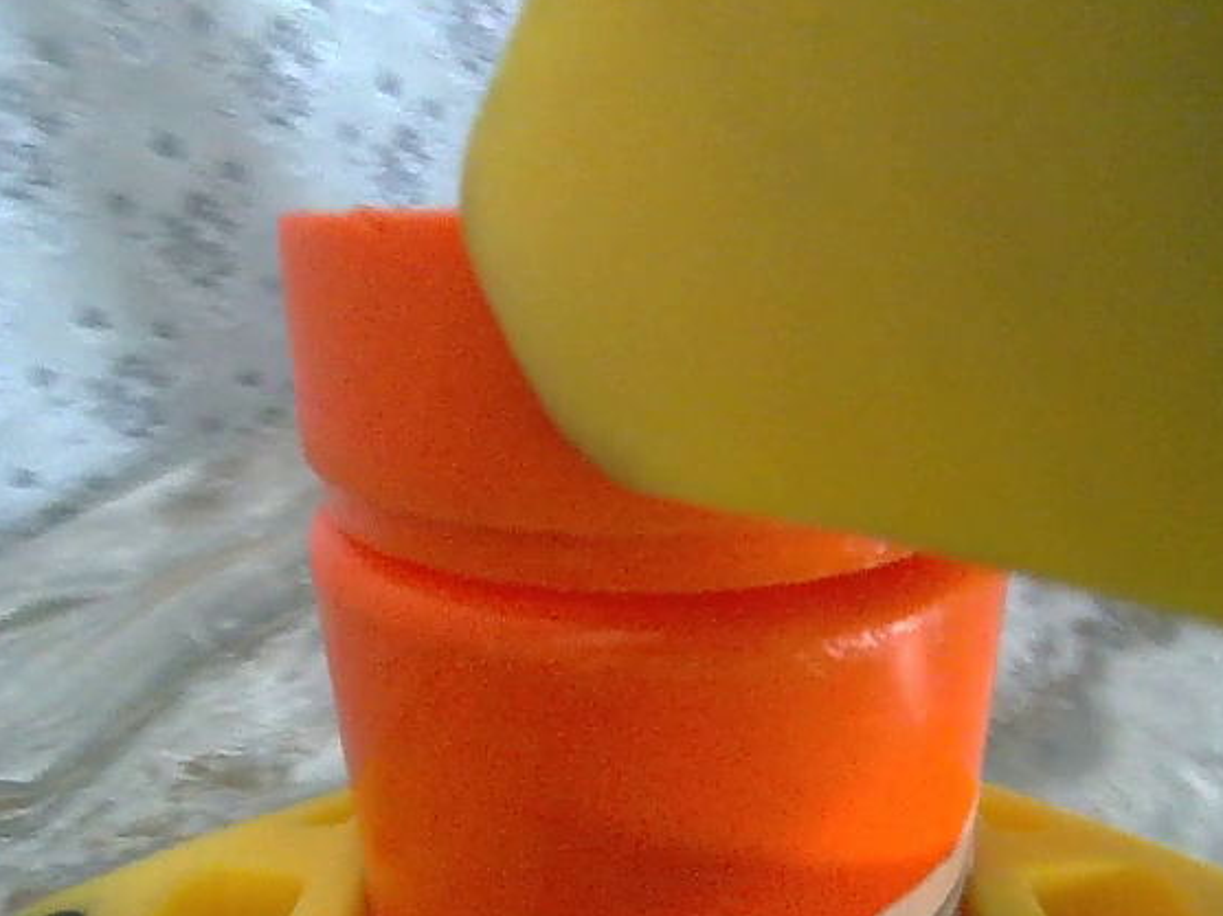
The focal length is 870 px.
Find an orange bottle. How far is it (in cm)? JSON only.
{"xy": [662, 741], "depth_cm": 4.9}
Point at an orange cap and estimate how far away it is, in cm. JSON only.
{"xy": [442, 460], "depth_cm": 4.8}
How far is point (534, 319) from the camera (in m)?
0.044
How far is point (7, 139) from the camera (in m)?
0.339
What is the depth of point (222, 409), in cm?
47.1
